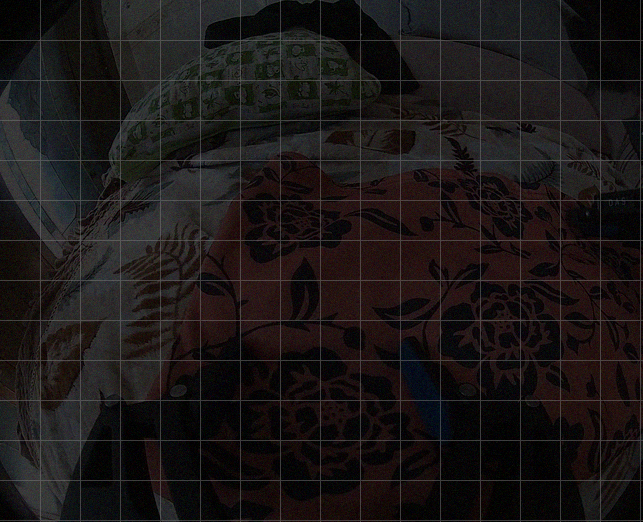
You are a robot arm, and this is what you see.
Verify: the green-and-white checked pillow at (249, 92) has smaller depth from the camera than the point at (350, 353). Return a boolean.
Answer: False
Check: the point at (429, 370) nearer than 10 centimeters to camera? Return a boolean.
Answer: True
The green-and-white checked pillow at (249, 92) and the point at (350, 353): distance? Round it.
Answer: Best guess: 38 centimeters.
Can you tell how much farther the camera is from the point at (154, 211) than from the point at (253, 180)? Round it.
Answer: 10 centimeters more distance.
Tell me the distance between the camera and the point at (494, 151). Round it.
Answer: About 27 centimeters.
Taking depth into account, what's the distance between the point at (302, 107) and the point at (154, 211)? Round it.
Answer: About 27 centimeters.
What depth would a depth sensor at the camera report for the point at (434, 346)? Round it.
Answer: Its depth is about 10 centimeters.
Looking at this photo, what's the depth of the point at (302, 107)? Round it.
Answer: The camera is 32 centimeters from the point at (302, 107).
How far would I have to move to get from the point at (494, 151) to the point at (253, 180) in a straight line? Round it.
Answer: My estimate is 35 centimeters.
